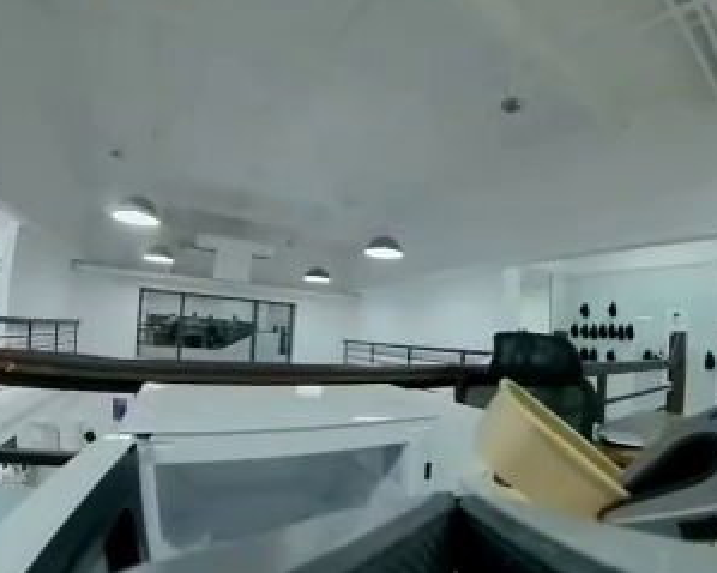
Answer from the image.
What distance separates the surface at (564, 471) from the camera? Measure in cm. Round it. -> Estimated at 18 cm.
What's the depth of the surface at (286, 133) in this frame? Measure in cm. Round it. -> The surface at (286, 133) sits about 411 cm away.
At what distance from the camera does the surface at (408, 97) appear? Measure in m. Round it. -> Depth: 3.39 m.
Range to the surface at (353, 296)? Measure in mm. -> The depth is 6615 mm.
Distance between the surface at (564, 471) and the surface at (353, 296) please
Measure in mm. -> Estimated: 6442 mm.
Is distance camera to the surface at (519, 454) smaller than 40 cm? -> yes
